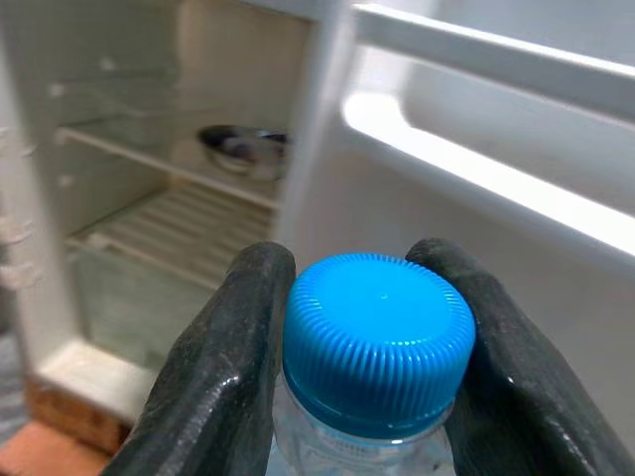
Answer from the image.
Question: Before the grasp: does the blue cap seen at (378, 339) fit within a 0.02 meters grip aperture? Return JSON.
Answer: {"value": false}

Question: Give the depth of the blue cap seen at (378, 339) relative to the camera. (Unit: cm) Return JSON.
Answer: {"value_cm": 6.1}

